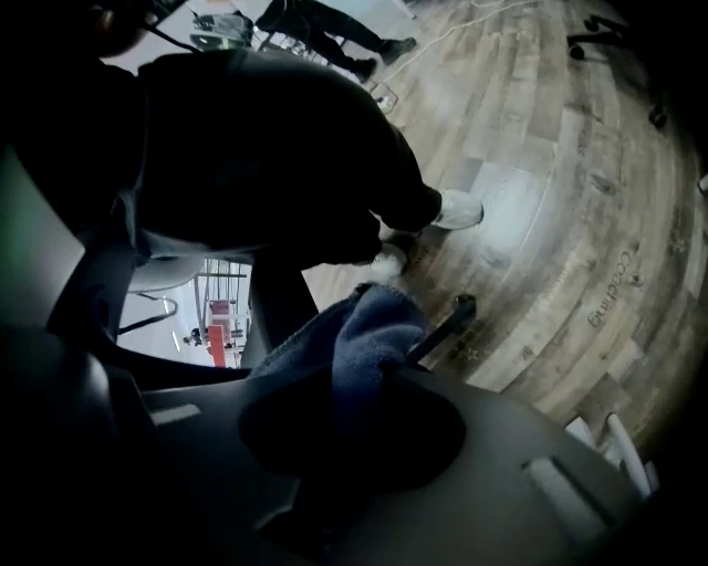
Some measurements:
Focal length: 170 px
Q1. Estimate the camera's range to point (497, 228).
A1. approximately 37.0 centimetres

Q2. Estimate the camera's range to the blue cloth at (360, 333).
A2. approximately 9.9 centimetres

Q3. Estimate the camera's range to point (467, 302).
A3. approximately 37.2 centimetres

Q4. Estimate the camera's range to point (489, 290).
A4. approximately 38.9 centimetres

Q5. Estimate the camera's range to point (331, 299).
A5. approximately 90.9 centimetres

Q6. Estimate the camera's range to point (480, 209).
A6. approximately 39.3 centimetres

